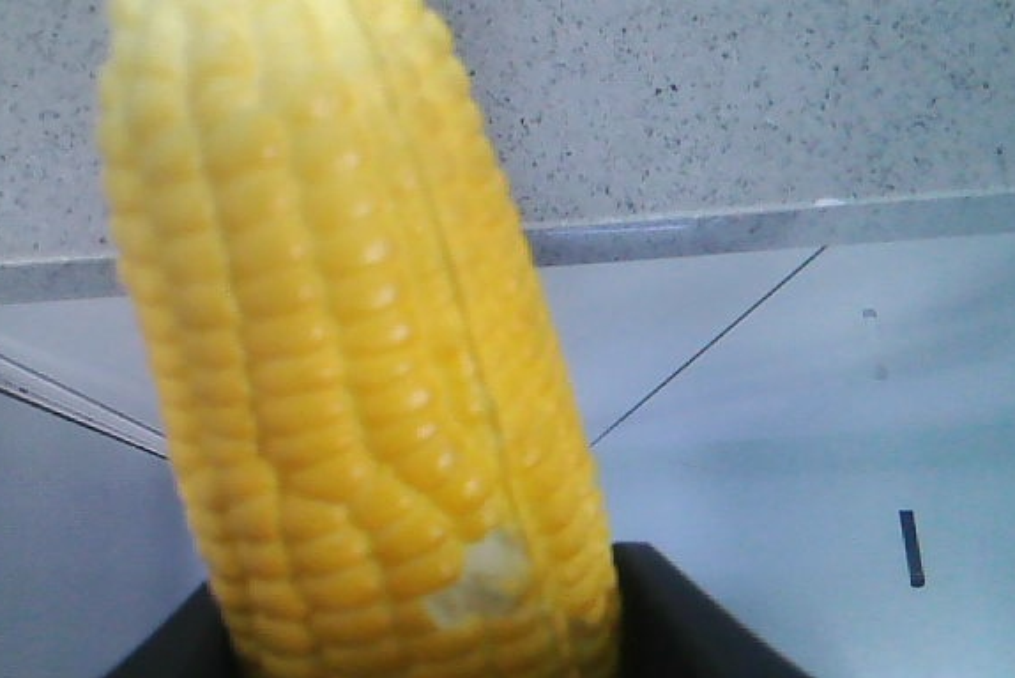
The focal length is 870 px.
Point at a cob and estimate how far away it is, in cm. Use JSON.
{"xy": [382, 464], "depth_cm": 8.3}
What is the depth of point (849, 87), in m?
0.308
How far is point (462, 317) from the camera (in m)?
0.086
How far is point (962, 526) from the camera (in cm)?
108.5
